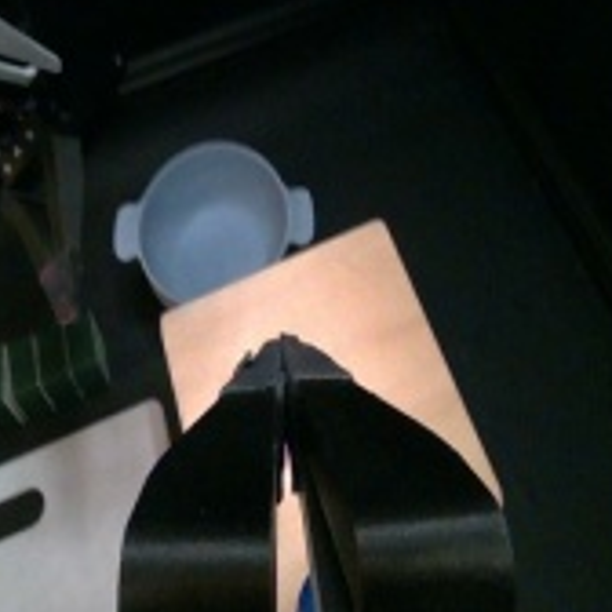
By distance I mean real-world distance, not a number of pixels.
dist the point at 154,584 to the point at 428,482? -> 1.5 inches
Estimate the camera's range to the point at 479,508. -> Looks like 3.1 inches.
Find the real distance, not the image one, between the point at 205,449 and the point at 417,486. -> Estimated: 1.3 inches.
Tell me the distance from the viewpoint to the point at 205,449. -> The depth is 3.5 inches.
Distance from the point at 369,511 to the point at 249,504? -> I get 0.6 inches.
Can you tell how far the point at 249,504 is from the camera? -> Maybe 3.1 inches.
